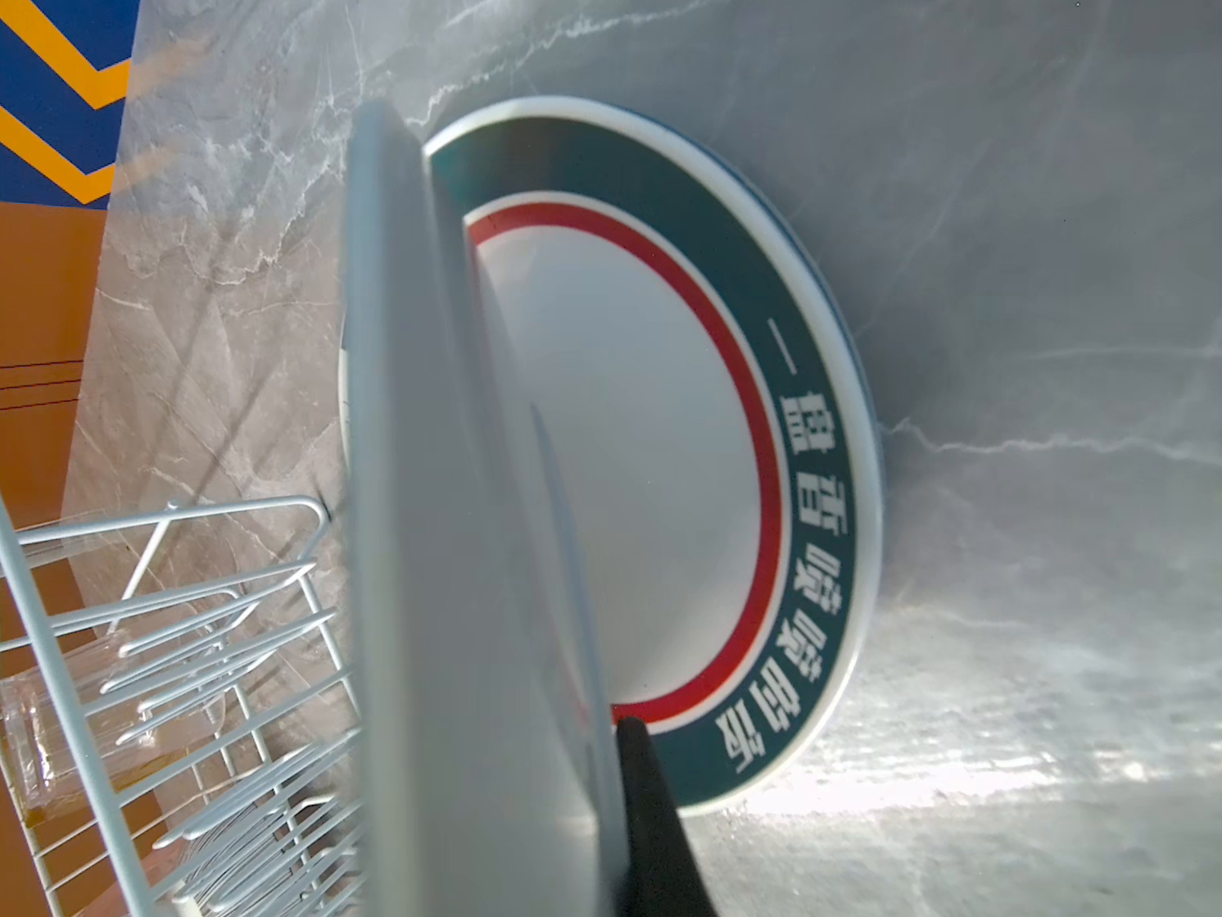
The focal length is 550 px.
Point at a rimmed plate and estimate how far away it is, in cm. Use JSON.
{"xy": [693, 379], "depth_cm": 12.7}
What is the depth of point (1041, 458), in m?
0.105
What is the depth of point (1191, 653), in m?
0.097
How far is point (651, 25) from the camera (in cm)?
13.3
